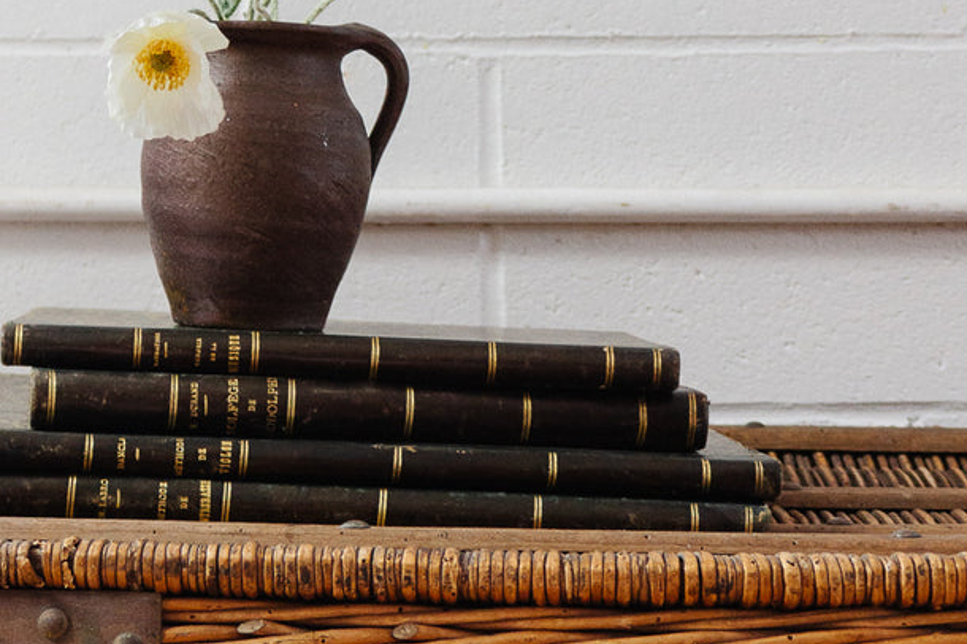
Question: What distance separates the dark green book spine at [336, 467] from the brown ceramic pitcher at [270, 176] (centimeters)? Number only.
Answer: 14.2

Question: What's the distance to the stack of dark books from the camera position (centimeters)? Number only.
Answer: 105.2

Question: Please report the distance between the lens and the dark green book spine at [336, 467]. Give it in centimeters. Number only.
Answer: 104.1

